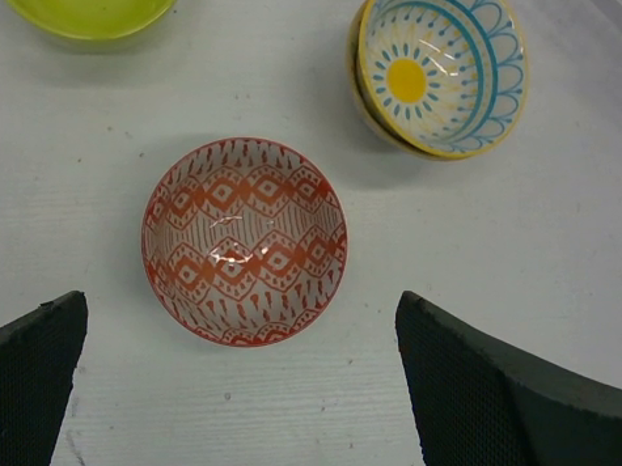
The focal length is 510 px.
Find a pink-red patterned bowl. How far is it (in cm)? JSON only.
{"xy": [245, 241], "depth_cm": 33.1}
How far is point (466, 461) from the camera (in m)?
0.100
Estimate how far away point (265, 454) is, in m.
0.331
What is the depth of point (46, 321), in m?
0.122
